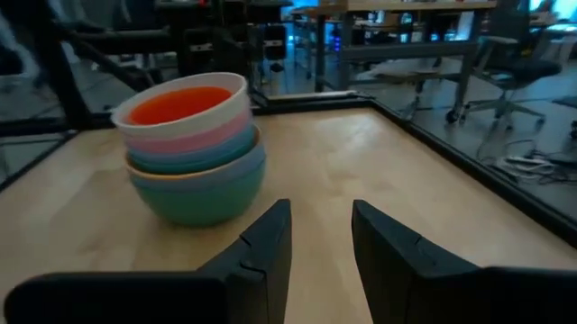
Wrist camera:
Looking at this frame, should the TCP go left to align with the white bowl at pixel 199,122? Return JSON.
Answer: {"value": true}
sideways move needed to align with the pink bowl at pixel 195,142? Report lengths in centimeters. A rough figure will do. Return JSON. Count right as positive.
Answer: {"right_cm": -11}
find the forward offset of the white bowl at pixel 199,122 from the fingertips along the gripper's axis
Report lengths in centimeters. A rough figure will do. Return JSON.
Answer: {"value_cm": 18}
